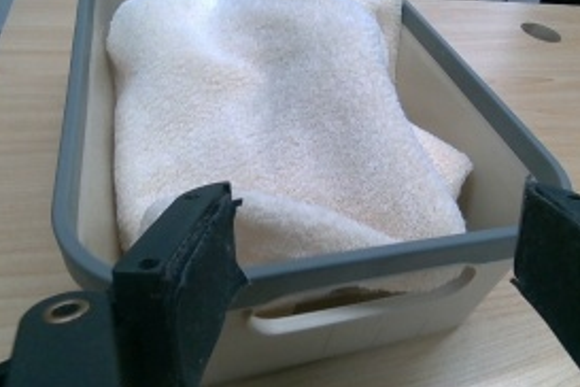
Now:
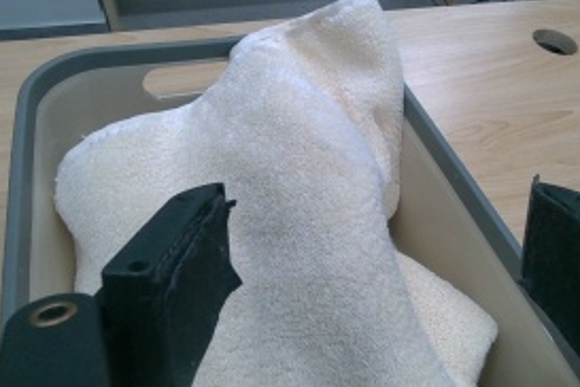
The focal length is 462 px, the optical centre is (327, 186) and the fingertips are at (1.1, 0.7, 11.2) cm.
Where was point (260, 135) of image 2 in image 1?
out of view
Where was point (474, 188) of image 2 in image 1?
[466, 67]
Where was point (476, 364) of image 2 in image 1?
[455, 188]
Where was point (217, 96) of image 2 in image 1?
out of view
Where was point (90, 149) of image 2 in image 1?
out of view
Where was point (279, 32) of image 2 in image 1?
out of view
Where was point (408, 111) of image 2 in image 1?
[407, 18]
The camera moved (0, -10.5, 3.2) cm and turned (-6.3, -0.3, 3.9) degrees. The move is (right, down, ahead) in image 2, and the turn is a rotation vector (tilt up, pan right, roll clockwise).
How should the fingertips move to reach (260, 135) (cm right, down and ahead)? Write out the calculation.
Same point in image 1: out of view, so can't triangulate
Depth ≈ 20.7 cm
Right of the camera = (x - centre x) · depth / focal length = (260 - 327) · 20.7 / 462 = -3.0 cm
Down from the camera = (y - centre y) · depth / focal length = (135 - 186) · 20.7 / 462 = -2.3 cm
Offset = (right, down, depth) - fingertips = (-3.0, -2.3, 20.7) - (1.1, 0.7, 11.2) = (-4.1, -3.0, 9.5) cm
Between the fingers? no
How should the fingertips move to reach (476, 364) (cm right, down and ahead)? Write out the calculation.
Same point in image 1: (455, 188)
Lens distortion: small
With the camera's turn undone = (455, 188) rotated by (6.3, 0.3, -3.9) degrees = (457, 128)
Parallax in y = 128 - 364 = -236 px
Pixels from centre = 128 - 186 = -58 px
Depth = (focal length · move down - pixels from centre · move ahead) / parallax = (462 · (-10.5) - (-58) · 3.2) / (-236) = (-4851 - (-185.6)) / (-236) = -4665.4 / (-236) = 19.8 cm
Right of the camera = (x - centre x) · depth / focal length = (476 - 327) · 19.8 / 462 = 6.4 cm
Down from the camera = (y - centre y) · depth / focal length = (364 - 186) · 19.8 / 462 = 7.6 cm
Offset = (right, down, depth) - fingertips = (6.4, 7.6, 19.8) - (1.1, 0.7, 11.2) = (5.3, 6.9, 8.6) cm
Between the fingers? no
